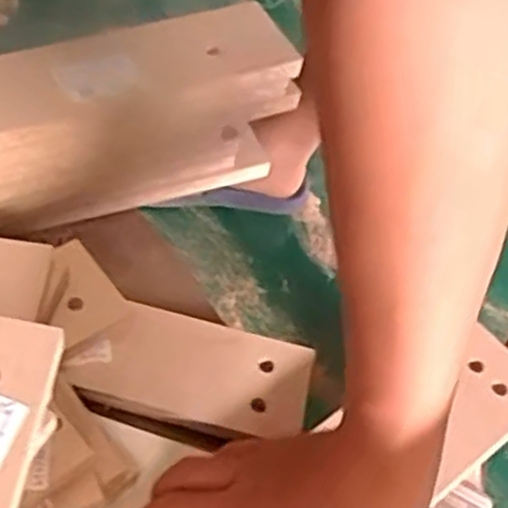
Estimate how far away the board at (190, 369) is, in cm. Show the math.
Endpoints: (75, 351), (305, 411)
Actual size: about 17.1 cm
Size in pixels = sqrt((305 - 75)^2 + (411 - 351)^2) = 238 px
Focal length: about 780 px
Distance = focal length * actual size / size in pixels = 780 * 17.1 / 238 = 56.0 cm
